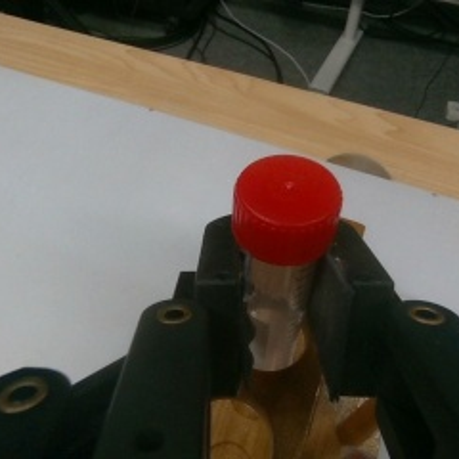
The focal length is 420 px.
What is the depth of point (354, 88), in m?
1.38
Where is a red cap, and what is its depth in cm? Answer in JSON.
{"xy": [287, 205], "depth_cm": 6.5}
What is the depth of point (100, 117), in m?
0.30
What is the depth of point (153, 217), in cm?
24.3
